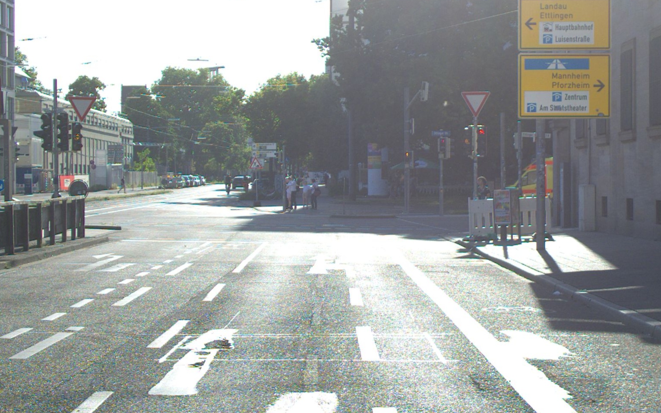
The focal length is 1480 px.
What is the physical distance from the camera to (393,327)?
50.7 ft

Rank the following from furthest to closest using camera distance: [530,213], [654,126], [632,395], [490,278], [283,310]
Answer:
[530,213] → [654,126] → [490,278] → [283,310] → [632,395]

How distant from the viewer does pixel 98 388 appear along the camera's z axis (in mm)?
10814

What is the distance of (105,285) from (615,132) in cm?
2075

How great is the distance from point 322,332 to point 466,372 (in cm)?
319

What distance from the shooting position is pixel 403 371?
11.9 meters

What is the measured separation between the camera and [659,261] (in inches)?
970

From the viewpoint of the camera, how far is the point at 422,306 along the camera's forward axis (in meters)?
18.0

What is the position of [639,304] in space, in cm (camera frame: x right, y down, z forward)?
(369, 116, 1763)

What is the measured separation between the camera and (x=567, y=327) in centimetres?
1557

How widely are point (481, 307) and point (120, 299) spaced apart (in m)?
4.57

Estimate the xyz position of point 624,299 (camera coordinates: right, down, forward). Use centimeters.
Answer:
(369, 115, 1847)

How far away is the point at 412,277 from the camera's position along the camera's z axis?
76.6 ft

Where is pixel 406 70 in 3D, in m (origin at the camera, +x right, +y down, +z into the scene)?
(4.10, -7.28, 79.77)

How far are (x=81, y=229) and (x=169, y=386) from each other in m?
24.4

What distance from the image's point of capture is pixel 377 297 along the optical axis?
19.4 metres

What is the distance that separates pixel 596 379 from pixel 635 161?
26.2 metres

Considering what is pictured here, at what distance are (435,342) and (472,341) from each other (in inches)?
14.2

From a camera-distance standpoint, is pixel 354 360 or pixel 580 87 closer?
pixel 354 360

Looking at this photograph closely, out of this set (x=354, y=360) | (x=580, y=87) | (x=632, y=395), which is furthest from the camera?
(x=580, y=87)

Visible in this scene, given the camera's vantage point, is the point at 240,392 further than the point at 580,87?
No

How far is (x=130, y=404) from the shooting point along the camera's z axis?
10.1m
